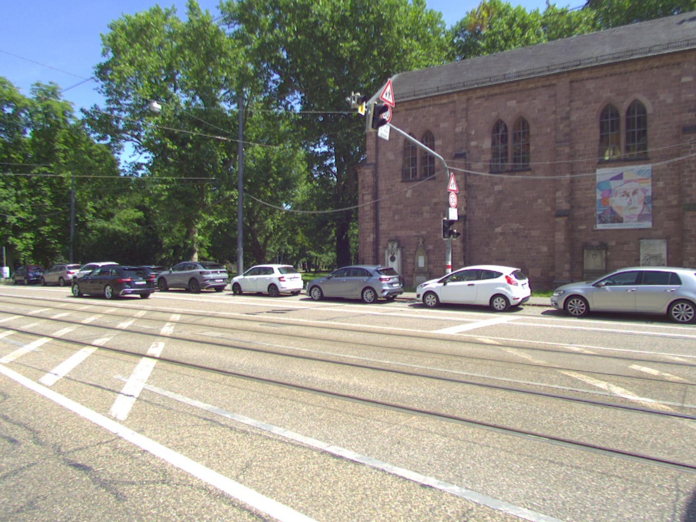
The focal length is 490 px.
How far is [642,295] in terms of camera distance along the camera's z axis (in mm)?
13555

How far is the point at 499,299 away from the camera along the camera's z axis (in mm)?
15920

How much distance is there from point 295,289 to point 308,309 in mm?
4607

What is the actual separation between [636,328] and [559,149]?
10839 millimetres

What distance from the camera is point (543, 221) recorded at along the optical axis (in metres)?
21.8

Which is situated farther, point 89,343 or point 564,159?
point 564,159

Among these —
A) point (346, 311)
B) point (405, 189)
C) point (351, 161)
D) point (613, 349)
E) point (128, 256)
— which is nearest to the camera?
point (613, 349)

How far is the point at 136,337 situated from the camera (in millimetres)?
10228

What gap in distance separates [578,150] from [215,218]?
4440cm

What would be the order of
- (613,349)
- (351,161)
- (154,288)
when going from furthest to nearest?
(351,161) > (154,288) > (613,349)

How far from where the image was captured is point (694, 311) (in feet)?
42.4

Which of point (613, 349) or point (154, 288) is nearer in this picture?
point (613, 349)

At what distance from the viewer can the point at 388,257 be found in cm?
2532

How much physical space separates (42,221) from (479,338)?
2004 inches

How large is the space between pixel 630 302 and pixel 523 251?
8.67 metres

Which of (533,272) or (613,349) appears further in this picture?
(533,272)

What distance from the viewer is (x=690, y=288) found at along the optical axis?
42.7ft

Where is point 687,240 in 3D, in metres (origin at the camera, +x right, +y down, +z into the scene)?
(12.97, -0.77, 18.63)

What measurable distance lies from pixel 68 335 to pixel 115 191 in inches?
1144

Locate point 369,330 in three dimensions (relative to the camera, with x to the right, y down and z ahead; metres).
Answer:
(0.52, 1.58, 11.45)

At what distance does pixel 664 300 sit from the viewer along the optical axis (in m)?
13.3

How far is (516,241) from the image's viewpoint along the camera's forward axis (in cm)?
2240

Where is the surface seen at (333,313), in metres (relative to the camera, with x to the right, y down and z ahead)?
(-0.49, 1.70, 16.11)
